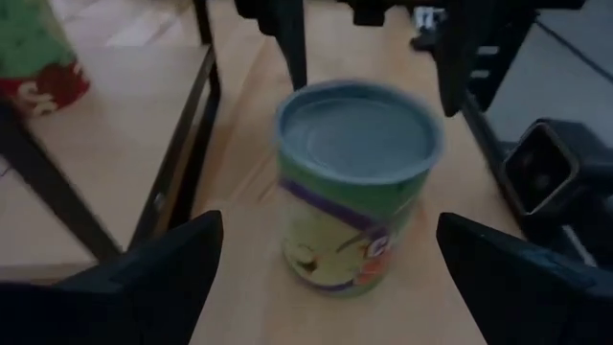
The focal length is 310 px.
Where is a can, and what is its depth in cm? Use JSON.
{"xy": [360, 133], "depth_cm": 12.6}
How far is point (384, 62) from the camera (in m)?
0.349
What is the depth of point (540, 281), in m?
0.067
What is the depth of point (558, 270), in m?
0.065
